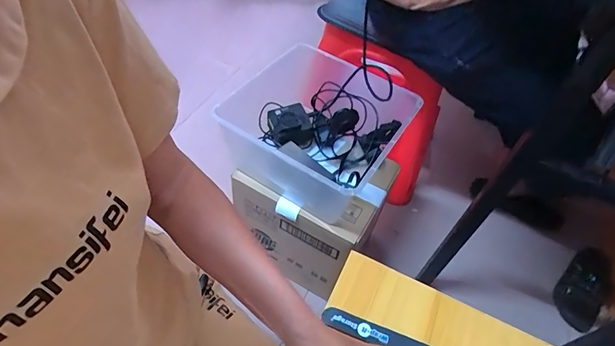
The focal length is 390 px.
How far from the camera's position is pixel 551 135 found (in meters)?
0.934

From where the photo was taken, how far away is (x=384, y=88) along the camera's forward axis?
756mm

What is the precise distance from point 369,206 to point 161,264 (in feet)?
1.450

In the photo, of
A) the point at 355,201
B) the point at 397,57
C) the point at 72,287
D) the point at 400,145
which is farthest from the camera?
the point at 400,145

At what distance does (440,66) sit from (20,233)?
0.773 m

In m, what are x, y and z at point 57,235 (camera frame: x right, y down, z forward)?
(-0.133, 0.033, 0.207)

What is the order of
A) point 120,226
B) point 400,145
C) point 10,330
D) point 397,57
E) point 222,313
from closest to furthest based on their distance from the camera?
1. point 10,330
2. point 120,226
3. point 222,313
4. point 397,57
5. point 400,145

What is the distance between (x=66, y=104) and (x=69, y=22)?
42mm

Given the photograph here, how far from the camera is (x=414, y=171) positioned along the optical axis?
113.2 cm

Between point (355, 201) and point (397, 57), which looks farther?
point (397, 57)

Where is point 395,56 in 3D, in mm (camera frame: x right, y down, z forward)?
(193, -255, 854)

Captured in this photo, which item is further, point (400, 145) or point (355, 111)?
point (400, 145)

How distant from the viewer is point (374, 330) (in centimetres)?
38.5

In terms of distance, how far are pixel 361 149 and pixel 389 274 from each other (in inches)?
17.51

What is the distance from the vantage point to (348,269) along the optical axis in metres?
0.451

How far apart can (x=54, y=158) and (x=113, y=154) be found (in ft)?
0.149

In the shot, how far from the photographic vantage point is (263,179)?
76.4 cm

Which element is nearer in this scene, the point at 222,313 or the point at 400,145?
the point at 222,313

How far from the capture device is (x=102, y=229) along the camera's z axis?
234mm

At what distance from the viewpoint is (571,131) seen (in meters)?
0.895

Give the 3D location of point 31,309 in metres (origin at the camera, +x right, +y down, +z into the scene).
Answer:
(-0.145, 0.071, 0.204)

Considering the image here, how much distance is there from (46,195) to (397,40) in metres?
0.750

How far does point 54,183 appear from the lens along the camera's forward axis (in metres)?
0.203
